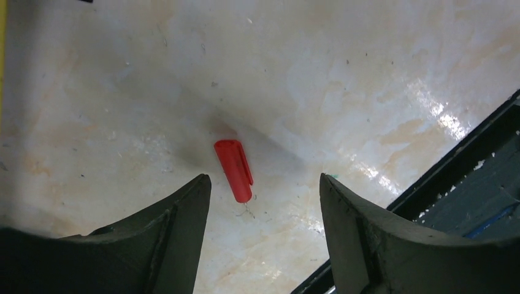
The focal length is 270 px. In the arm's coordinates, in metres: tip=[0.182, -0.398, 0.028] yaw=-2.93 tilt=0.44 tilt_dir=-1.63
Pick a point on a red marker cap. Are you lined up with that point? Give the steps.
Red marker cap: pixel (233, 169)
Going straight down, the gripper lands at: (261, 166)
Offset right in the picture ≈ -0.017 m
Offset up in the picture ≈ 0.003 m
Picture right, in the arm's axes = (cos(yaw), sin(yaw)) = (cos(-2.93), sin(-2.93)) = (-0.978, -0.210)
Picture up, in the arm's axes = (-sin(yaw), cos(yaw)) = (0.210, -0.978)
Move = offset right · picture right + offset up · picture up = -0.017 · (-0.978, -0.210) + 0.003 · (0.210, -0.978) = (0.017, 0.001) m
New position = tip + move = (0.182, -0.398) + (0.017, 0.001) = (0.199, -0.397) m
Distance to move = √(0.017² + 0.001²) = 0.017 m
Lined up (within 0.02 m)? 0.017 < 0.02, so yes
